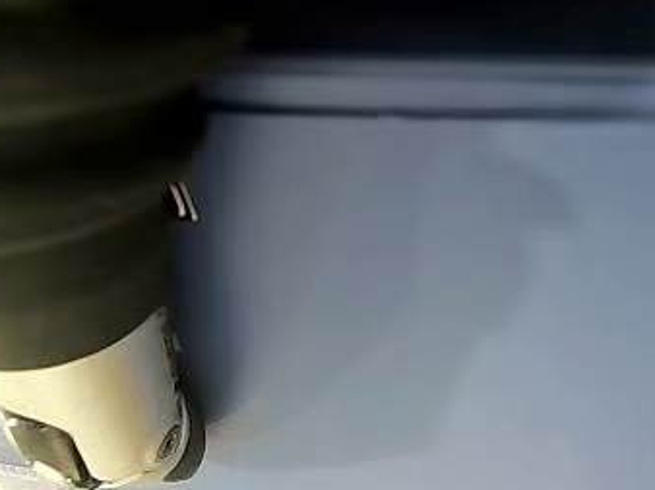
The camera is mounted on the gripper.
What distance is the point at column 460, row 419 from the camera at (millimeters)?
149
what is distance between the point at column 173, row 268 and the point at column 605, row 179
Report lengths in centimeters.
8.1
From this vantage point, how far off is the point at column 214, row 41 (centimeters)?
8.1
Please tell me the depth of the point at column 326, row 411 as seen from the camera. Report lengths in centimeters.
14.7
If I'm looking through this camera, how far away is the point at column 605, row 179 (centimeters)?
11.9
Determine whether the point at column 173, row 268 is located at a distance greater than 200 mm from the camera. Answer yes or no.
No.
